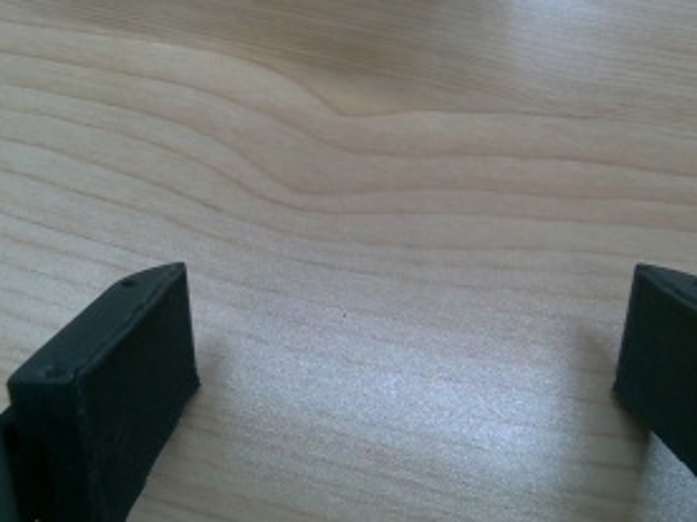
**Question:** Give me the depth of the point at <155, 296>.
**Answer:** 7.8 centimetres

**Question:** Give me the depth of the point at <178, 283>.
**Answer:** 8.3 centimetres

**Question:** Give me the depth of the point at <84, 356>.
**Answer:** 6.3 centimetres

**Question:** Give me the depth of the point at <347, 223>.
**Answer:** 12.1 centimetres

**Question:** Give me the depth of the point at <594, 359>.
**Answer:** 10.5 centimetres

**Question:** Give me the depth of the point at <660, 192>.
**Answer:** 12.3 centimetres

